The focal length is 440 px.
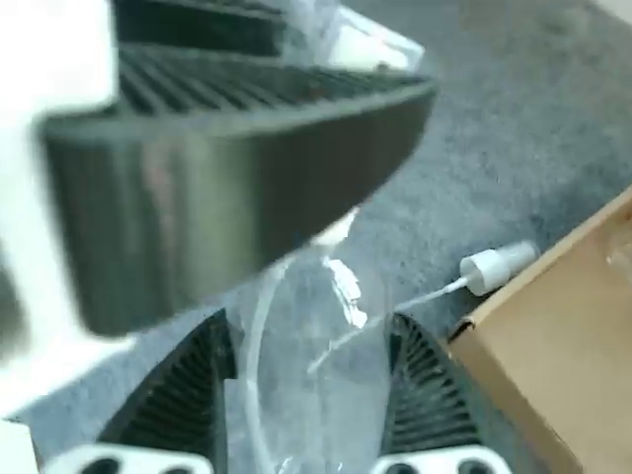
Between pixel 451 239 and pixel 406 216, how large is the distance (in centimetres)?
3.2

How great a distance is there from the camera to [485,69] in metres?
0.368

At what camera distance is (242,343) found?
11.8cm

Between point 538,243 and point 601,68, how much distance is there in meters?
0.192

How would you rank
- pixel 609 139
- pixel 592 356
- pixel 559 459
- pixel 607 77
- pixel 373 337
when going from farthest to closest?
pixel 607 77 → pixel 609 139 → pixel 592 356 → pixel 559 459 → pixel 373 337

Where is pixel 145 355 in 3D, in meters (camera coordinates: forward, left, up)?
(0.246, 0.100, -0.065)

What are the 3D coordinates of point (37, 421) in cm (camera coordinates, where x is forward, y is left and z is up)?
(22.8, 14.9, -9.4)

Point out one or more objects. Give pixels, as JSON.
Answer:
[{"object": "clear bottle", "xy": [316, 396]}]

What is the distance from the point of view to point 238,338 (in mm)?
117

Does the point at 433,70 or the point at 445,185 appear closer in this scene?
the point at 445,185

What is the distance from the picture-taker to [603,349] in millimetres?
251

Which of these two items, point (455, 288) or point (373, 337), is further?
point (455, 288)

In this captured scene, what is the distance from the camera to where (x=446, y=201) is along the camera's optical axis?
30.1cm

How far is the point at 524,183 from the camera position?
12.21 inches

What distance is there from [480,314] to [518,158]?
6.11 inches

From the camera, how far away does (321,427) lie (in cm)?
12.9

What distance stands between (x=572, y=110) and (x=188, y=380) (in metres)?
0.358

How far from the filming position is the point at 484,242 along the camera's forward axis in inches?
11.24
